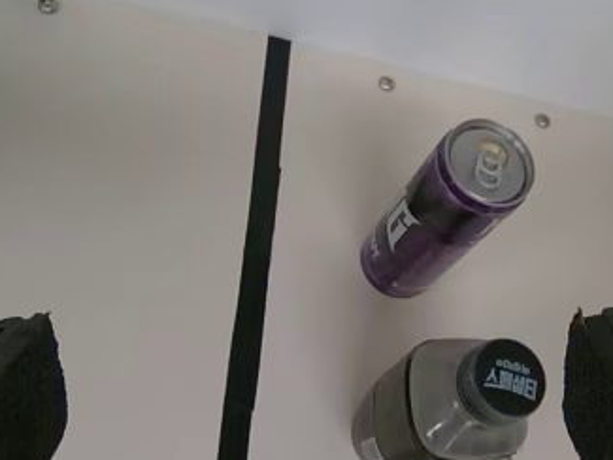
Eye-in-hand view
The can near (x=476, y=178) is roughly 5.1 cm across.
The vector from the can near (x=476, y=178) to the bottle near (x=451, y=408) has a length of 12.6 cm.
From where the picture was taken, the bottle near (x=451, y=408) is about 36.3 cm away.
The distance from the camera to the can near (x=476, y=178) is 40.2 cm.
